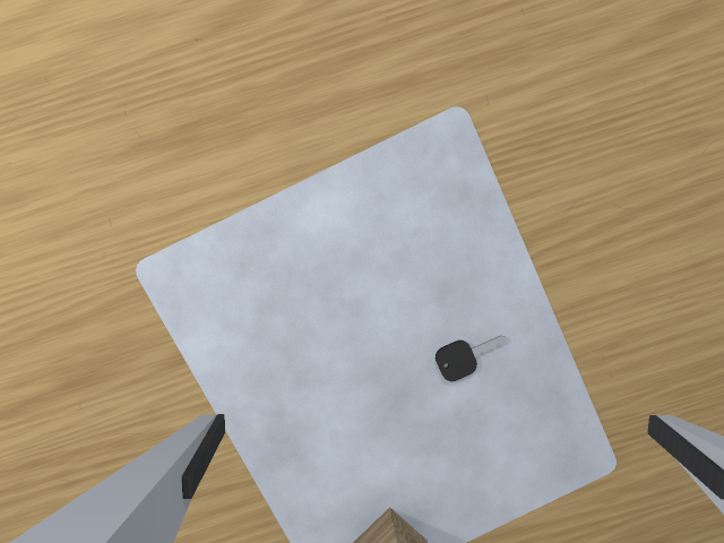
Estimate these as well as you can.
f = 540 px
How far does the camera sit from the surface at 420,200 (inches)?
Along the camera's viewing axis, the surface at 420,200 is 14.8 inches out.
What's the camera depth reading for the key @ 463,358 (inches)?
Judging by eye, the key @ 463,358 is 15.5 inches from the camera.
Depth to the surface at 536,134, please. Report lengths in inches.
From where the picture was taken, the surface at 536,134 is about 14.7 inches away.
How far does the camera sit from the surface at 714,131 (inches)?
The surface at 714,131 is at a depth of 15.1 inches.
